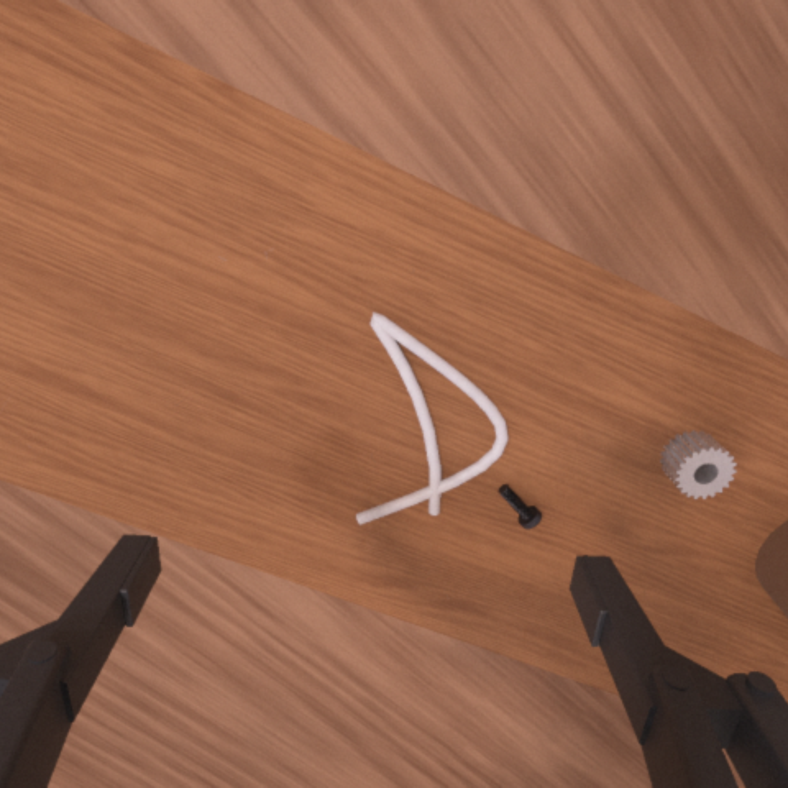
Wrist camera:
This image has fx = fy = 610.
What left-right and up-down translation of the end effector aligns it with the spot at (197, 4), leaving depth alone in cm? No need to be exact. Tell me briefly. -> Approximately 6 centimeters left and 13 centimeters up.
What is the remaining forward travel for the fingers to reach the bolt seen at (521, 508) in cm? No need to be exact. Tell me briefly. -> Around 13 centimeters to go.
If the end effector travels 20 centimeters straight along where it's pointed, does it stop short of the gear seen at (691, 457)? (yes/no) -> No
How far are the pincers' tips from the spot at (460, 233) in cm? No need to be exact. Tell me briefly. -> Around 15 centimeters to the spot at (460, 233).
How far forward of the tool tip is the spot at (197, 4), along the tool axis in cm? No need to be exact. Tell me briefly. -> 13 centimeters or so.
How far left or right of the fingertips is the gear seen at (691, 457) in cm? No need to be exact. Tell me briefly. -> For the gear seen at (691, 457): 14 centimeters right.
